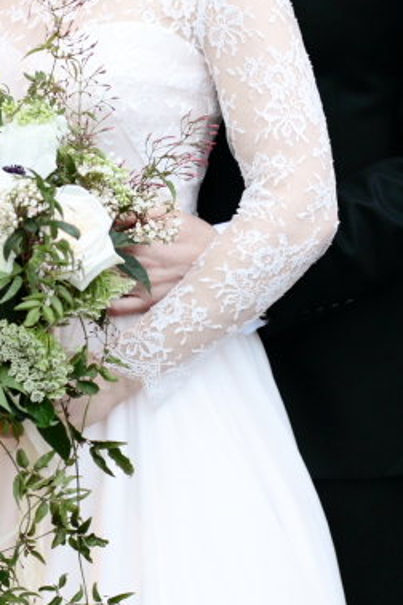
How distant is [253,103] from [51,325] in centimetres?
54

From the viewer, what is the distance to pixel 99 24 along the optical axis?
2276 millimetres

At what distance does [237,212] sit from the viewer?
7.27ft

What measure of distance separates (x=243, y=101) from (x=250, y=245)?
21 centimetres

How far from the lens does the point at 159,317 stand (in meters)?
2.19

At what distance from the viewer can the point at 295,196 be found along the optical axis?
2.18 metres

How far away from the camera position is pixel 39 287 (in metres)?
1.84

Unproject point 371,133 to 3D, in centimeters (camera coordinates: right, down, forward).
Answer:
(27, -27, 251)

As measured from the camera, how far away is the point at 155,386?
7.23 ft

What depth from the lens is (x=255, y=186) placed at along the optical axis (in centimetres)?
220

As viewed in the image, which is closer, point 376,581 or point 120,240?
point 120,240

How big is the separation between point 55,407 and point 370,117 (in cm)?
81

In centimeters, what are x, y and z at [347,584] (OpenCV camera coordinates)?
(24, 46, 262)

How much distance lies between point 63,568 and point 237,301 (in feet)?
1.43

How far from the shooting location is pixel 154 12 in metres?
2.27

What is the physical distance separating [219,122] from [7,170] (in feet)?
2.10

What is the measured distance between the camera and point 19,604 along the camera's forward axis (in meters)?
1.93

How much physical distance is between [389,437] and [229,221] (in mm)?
500

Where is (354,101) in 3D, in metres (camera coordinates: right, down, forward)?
(0.24, -0.32, 2.49)

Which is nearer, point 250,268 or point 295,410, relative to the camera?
point 250,268
